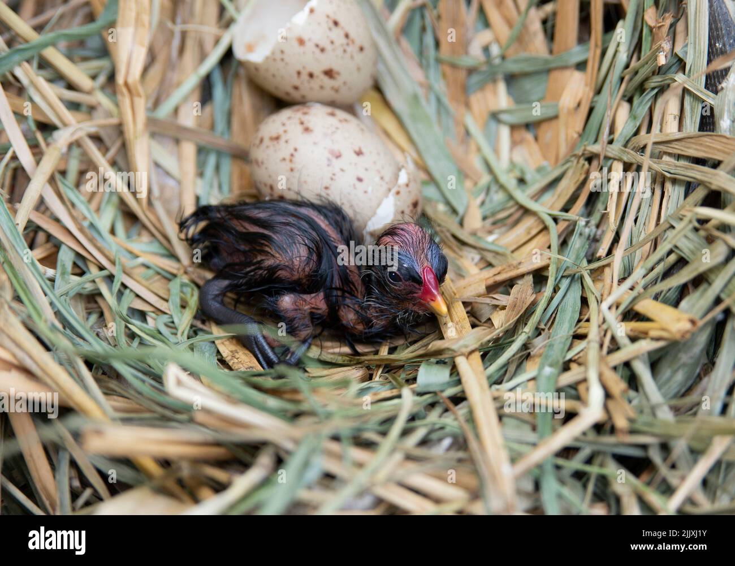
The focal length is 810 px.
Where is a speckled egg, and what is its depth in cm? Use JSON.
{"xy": [333, 166], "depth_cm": 18.2}
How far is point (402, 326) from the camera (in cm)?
17.8
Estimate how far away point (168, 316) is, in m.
0.182
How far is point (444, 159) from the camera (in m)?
0.208
